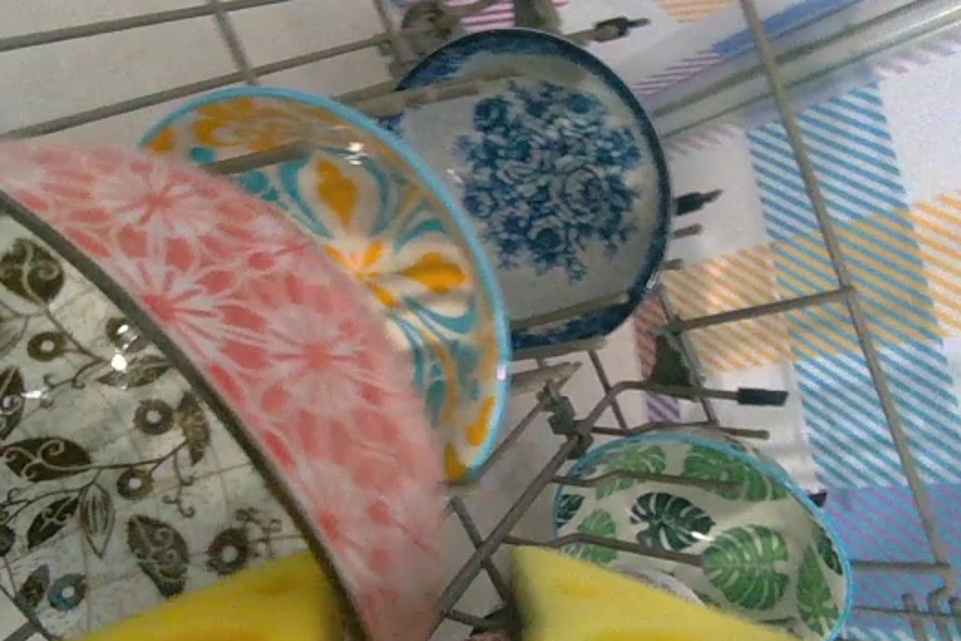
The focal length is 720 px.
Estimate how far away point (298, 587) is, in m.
0.08
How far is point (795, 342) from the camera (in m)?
0.50
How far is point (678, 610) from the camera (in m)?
0.07
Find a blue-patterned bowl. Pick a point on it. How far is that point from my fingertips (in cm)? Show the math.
Where the fingertips would meet: pixel (425, 583), depth ≈ 9.3 cm
Blue-patterned bowl: pixel (550, 156), depth ≈ 28.4 cm
Ahead = object depth - fingertip depth = 28.4 - 9.3 = 19.1 cm
Right of the fingertips ≈ 5.3 cm
Down from the fingertips ≈ -9.7 cm
Straight-line distance = √(ahead² + right² + down²) = √(19.1² + 5.3² + (-9.7)²) = 22.1 cm
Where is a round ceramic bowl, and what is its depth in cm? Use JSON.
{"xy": [748, 543], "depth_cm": 34.0}
